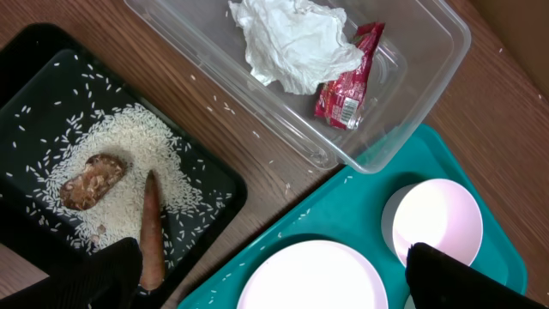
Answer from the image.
What's the left-right, up-down, front-back correction to get the jaws on the black tray seen at (35, 81)? Measure in millimeters. Leave out the unit. Count right and down and forward as positive. -254, -14, 224
Figure out whether the red-and-white wrapper lies left or right of the hand. right
Looking at this photo, what's the depth of the red-and-white wrapper? Measure in millimeters. Leave out the unit. 334
How far is the teal tray seen at (336, 215) laterally from where the fingertips are? Measure in millimeters. Leave out the unit. Count right as positive. 77
How far must the jaws travel forward to reach the level of the teal tray seen at (336, 215)? Measure in millimeters. Leave out the unit. 213
